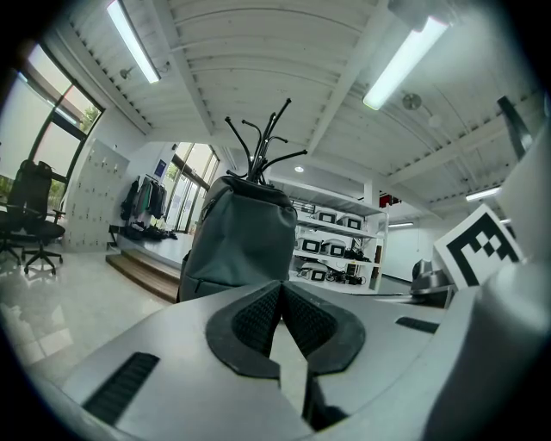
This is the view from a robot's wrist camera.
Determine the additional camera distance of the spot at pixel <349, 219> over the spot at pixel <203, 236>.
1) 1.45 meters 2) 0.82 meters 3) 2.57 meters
1

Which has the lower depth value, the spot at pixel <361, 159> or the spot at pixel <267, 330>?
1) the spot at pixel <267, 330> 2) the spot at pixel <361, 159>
1

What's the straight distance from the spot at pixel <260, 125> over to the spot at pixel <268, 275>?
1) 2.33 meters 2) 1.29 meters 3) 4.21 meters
1

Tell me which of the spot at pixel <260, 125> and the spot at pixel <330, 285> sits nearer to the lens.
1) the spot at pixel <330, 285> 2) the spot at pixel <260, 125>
1

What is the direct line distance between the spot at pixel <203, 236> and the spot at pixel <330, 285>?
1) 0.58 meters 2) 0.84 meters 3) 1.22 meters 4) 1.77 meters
4

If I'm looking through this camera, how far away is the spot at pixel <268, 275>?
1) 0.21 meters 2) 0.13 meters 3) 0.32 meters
3

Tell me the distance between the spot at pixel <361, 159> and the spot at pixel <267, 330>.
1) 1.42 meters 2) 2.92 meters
2

